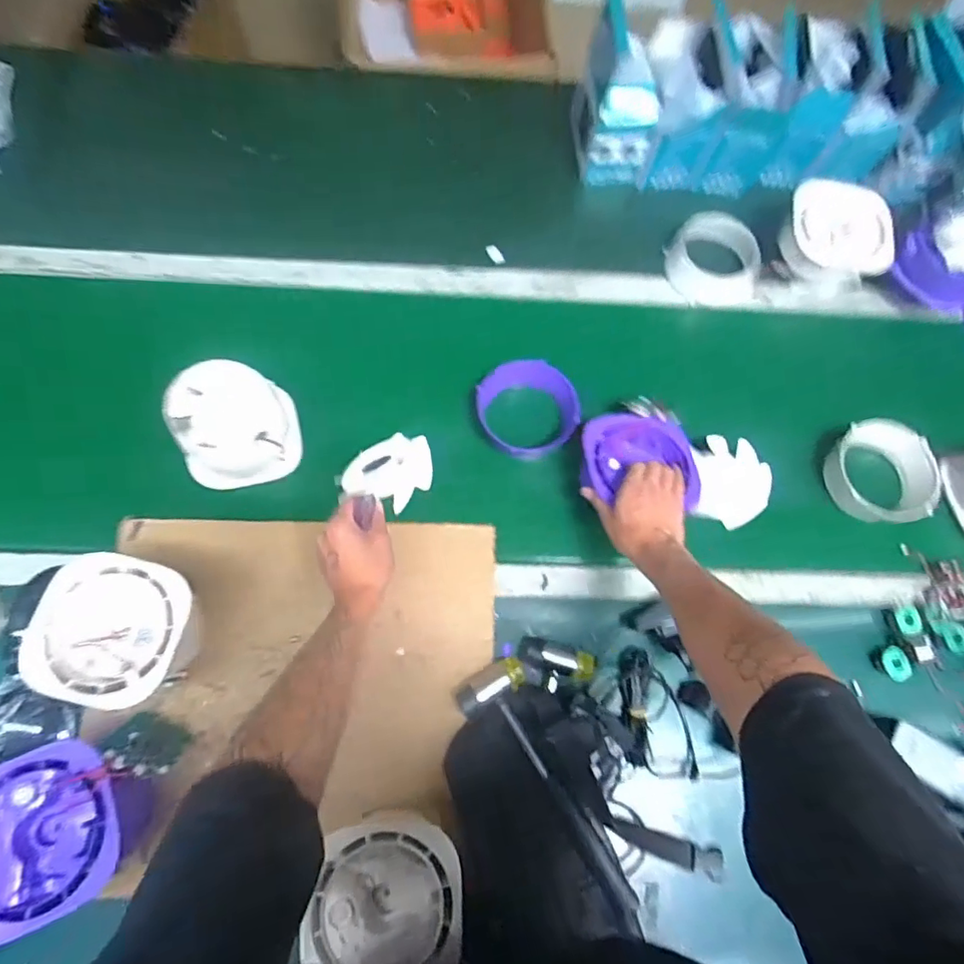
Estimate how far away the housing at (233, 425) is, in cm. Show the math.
Endpoints: (163, 420), (299, 420)
Actual size ≈ 17.2 cm
Size in pixels = 299 − 163 = 136 px
Focal length ≈ 540 px
Distance from the camera = focal length × actual size ÷ size in pixels = 540 × 17.2 ÷ 136 = 68.3 cm
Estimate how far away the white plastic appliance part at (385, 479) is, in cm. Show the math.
Endpoints: (339, 479), (432, 478)
Actual size ≈ 10.9 cm
Size in pixels = √((432 − 339)² + (479 − 478)²) = 93 px
Distance from the camera = focal length × actual size ÷ size in pixels = 540 × 10.9 ÷ 93 = 63.3 cm
